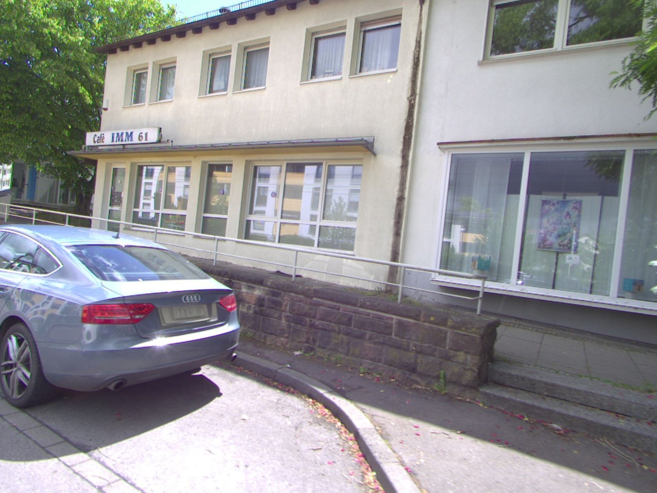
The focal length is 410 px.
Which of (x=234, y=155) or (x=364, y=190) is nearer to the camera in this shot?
(x=364, y=190)

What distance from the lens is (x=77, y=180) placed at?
17.0 metres

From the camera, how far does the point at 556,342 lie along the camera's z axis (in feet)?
19.1

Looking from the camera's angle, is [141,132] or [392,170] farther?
[141,132]

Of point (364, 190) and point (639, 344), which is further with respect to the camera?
point (364, 190)

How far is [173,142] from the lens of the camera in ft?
37.3

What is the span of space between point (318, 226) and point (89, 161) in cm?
927

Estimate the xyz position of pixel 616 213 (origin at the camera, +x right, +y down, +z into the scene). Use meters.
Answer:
(4.60, -0.50, 6.52)

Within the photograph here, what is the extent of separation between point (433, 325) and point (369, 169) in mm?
4951

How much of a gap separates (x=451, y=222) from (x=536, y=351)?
3181 millimetres

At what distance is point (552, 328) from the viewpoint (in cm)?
671

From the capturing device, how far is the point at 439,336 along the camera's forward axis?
13.7ft

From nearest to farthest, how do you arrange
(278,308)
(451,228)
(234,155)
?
(278,308) < (451,228) < (234,155)

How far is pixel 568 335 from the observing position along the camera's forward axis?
630 centimetres

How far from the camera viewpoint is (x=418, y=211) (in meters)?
8.17

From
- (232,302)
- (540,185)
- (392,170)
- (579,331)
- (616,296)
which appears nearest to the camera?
(232,302)

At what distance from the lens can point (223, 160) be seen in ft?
35.3

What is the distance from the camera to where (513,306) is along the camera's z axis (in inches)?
282

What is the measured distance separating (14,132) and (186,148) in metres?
8.54

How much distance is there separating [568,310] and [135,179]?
12209 millimetres

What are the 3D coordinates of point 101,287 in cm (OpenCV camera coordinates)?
(-175, 31, 309)

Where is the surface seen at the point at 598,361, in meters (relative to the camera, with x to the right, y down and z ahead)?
(3.30, 1.35, 4.93)

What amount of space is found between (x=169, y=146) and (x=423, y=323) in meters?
10.0
